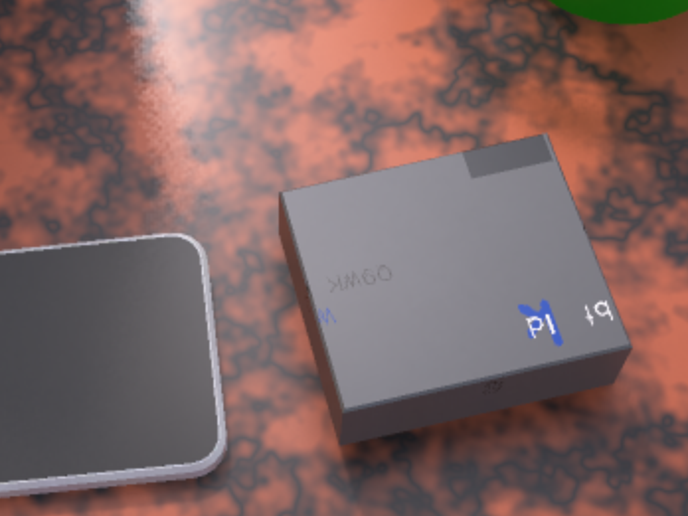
Going straight from point column 457, row 424 to the box at column 449, row 289 covers 0.039 metres.
Measured point to point, point column 91, row 269 and point column 12, row 335 are 0.030 metres apart.
A straight line from point column 167, row 449 to point column 366, row 192 would be 0.090 metres long.
The straight-line distance between point column 72, row 374 and point column 418, row 341 is 0.096 metres.
The z-distance from the camera to point column 457, row 424 is 0.411 metres.
From the viewpoint of this photo, the box at column 449, row 289 is 0.400 metres away.
